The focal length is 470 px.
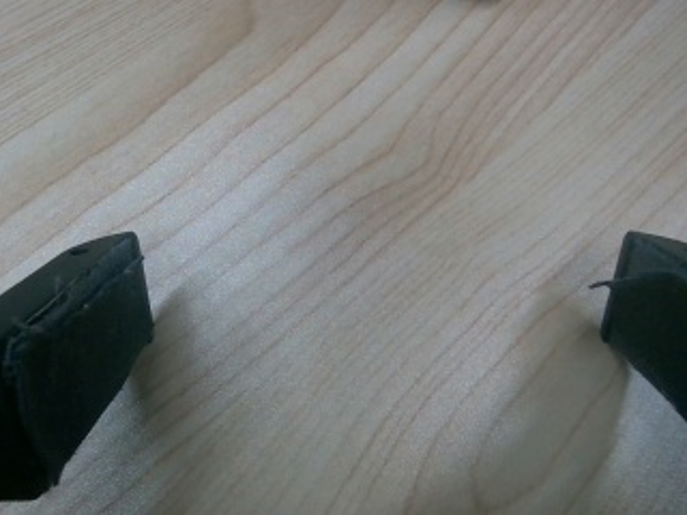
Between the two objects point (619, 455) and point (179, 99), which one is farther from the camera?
point (179, 99)

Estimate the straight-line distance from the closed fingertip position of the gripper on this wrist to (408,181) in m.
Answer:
0.022

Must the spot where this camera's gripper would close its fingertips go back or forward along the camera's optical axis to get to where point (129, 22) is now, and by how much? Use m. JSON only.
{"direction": "forward", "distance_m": 0.024}

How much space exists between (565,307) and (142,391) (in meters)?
0.093

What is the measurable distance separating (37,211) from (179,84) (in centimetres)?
4.9

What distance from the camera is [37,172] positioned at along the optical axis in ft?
0.382

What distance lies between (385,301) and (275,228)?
0.031 meters

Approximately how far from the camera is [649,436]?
0.306ft

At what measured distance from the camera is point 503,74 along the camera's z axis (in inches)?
5.07

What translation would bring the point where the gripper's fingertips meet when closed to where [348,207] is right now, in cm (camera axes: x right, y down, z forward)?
(-0.8, -1.4, 0.1)

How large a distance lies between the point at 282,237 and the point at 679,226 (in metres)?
0.095

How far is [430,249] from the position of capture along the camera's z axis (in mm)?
109

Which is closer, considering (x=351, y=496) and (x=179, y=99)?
(x=351, y=496)

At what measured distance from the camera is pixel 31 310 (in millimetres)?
61

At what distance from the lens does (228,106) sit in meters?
0.124

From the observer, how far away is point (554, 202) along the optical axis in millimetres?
113

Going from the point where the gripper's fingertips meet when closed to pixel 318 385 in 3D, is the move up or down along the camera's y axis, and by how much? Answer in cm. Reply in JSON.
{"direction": "down", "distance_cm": 2.5}

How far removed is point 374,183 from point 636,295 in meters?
0.061

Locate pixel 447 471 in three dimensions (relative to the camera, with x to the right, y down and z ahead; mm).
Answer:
(20, 42, 91)

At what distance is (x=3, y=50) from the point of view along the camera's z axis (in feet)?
0.433

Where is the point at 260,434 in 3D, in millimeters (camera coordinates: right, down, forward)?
(-17, 36, 93)

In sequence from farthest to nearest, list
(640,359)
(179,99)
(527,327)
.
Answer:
(179,99)
(527,327)
(640,359)

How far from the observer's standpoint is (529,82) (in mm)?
128

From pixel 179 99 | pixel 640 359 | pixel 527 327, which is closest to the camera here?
pixel 640 359

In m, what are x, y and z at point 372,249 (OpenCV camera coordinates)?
(0.007, -0.002, 0.109)

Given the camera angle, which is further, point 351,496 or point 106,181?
point 106,181

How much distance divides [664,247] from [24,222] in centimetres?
13.5
